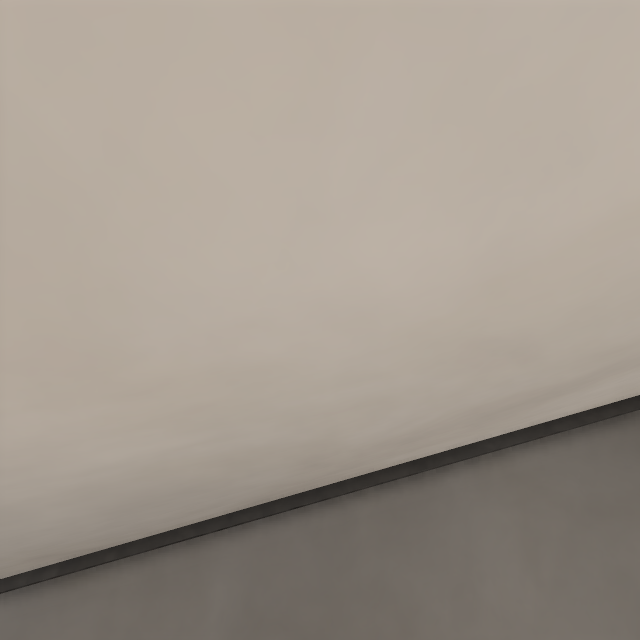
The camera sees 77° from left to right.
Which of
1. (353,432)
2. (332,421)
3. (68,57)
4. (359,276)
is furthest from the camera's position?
(353,432)

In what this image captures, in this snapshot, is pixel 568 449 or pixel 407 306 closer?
pixel 407 306

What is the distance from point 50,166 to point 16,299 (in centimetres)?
6.8

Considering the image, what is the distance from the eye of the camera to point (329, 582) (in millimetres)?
958

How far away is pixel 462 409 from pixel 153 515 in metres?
0.575

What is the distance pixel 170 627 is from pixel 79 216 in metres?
1.174

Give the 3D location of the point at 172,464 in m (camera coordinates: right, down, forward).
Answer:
(-0.161, 0.157, 0.434)

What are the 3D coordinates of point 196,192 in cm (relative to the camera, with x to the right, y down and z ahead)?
(-4.0, -4.2, 13.0)

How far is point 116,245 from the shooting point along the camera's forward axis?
14.1cm

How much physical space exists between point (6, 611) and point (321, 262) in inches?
55.28

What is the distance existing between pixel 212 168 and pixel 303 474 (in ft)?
2.319

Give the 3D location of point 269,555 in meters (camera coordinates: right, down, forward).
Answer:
(-0.127, 0.592, 1.001)

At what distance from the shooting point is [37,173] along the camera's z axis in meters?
0.111

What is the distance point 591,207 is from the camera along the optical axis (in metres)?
0.197

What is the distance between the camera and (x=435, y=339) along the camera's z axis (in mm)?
302

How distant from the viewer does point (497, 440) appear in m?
1.001

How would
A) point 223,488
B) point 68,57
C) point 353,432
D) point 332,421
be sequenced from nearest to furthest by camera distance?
point 68,57, point 332,421, point 353,432, point 223,488

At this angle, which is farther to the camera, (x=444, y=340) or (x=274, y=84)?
(x=444, y=340)

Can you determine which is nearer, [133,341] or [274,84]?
[274,84]

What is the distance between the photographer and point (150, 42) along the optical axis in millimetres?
91

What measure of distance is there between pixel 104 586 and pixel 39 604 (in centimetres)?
17.5

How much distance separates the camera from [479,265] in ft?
0.721

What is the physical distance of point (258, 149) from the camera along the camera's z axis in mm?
122
